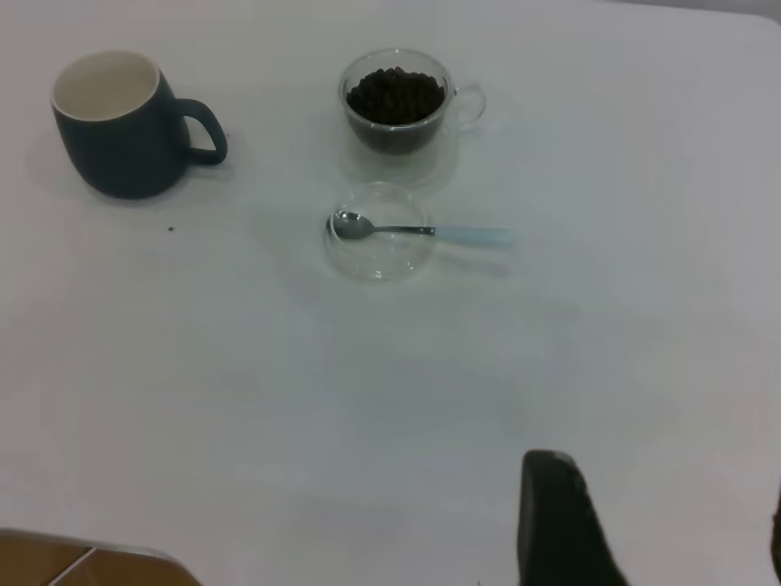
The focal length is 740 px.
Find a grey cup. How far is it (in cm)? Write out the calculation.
Location: (116, 128)
Endpoints: (67, 152), (176, 98)
Span in pixels = √((176 - 67)² + (152 - 98)²) = 122 px
Physical span ≈ 9.2 cm
Depth = focal length × physical span / span in pixels = 740 × 9.2 / 122 = 55.8 cm
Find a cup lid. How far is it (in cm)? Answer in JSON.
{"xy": [378, 249], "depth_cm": 55.8}
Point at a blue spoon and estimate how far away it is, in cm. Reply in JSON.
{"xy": [403, 230], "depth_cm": 56.7}
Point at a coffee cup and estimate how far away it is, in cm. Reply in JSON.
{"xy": [393, 104], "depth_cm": 55.6}
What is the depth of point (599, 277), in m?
0.542
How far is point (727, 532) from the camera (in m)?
0.448
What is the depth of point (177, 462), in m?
0.474
